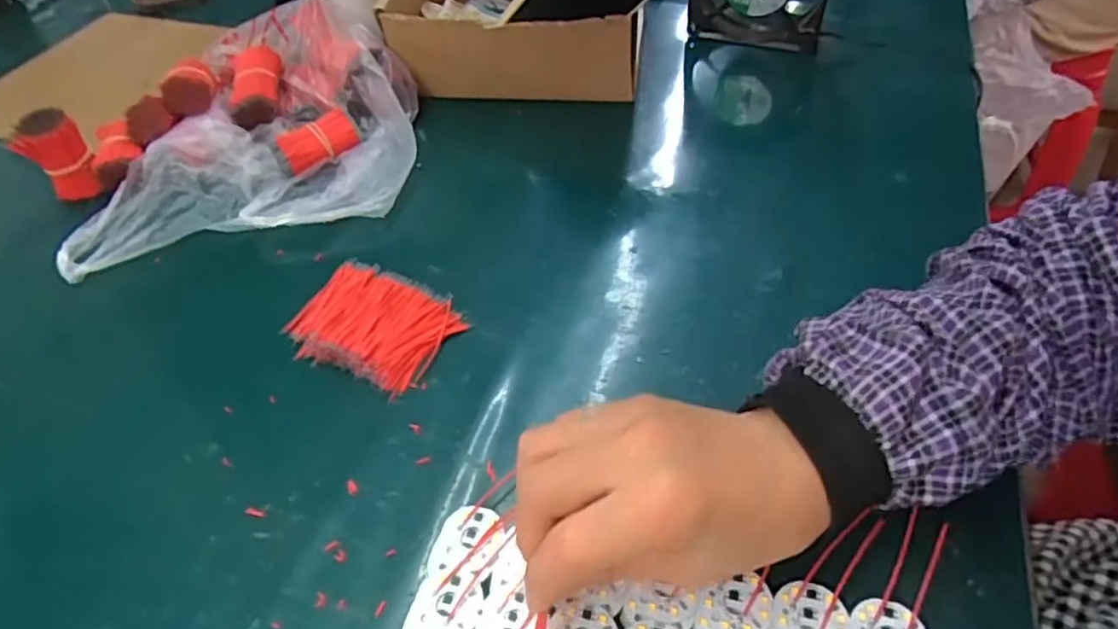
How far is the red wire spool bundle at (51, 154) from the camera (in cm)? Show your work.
Opposite edges: (24, 116), (101, 194)
True span ≈ 8.5 cm
Apparent span = √((101 − 24)² + (194 − 116)²) = 110 px
Focal length ≈ 670 px
Depth = focal length × true span / apparent span = 670 × 8.5 / 110 = 51.8 cm
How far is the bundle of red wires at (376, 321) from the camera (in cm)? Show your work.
Opposite edges: (285, 333), (468, 326)
True span ≈ 11.7 cm
Apparent span = √((468 − 285)² + (333 − 326)²) = 183 px
Depth = focal length × true span / apparent span = 670 × 11.7 / 183 = 42.8 cm
